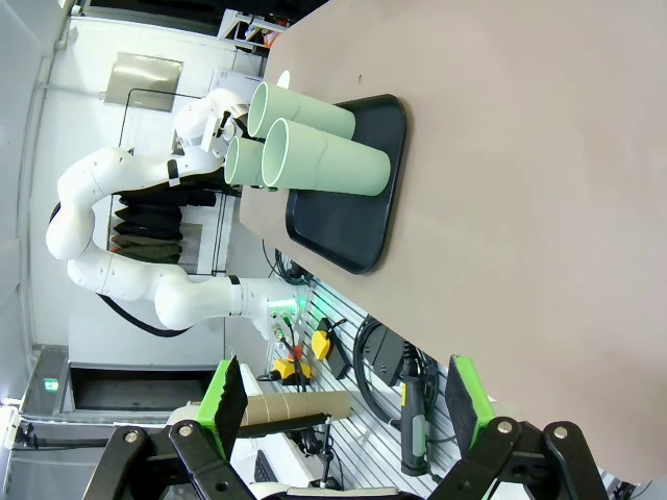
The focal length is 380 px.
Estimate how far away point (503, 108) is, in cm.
34.7
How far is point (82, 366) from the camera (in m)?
3.995
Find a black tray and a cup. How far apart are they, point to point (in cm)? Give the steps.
Black tray: at (341, 226), depth ≈ 61.4 cm
Cup: at (304, 156), depth ≈ 43.2 cm
Difference in the image plane ≈ 8.0 cm
Depth difference = 61.4 − 43.2 = 18.2 cm
Straight-line distance = √(difference in the image plane² + depth difference²) = √(8.0² + 18.2²) = 19.9 cm
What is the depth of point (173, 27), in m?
3.402
